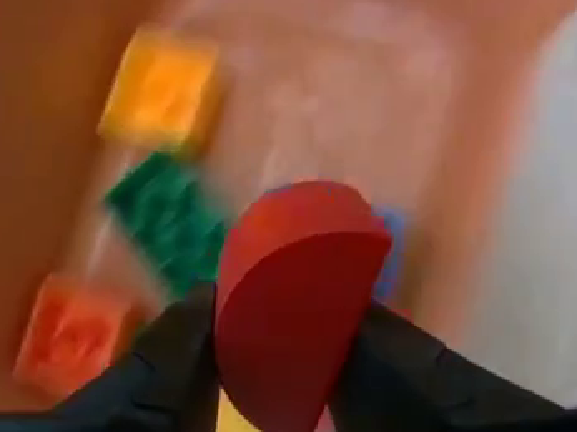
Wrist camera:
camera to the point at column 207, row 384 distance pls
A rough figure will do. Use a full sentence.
The estimated depth of the point at column 207, row 384 from the camera is 8 centimetres.

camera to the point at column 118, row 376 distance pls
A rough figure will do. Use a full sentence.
The estimated depth of the point at column 118, row 376 from the camera is 6 centimetres.

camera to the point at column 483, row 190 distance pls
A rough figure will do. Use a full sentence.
The estimated depth of the point at column 483, row 190 from the camera is 19 centimetres.

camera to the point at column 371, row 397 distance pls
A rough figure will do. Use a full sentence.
The estimated depth of the point at column 371, row 397 from the camera is 8 centimetres.

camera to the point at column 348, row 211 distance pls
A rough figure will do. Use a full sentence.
The estimated depth of the point at column 348, row 211 from the camera is 8 centimetres.

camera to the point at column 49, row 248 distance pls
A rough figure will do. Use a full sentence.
The estimated depth of the point at column 49, row 248 from the camera is 19 centimetres.

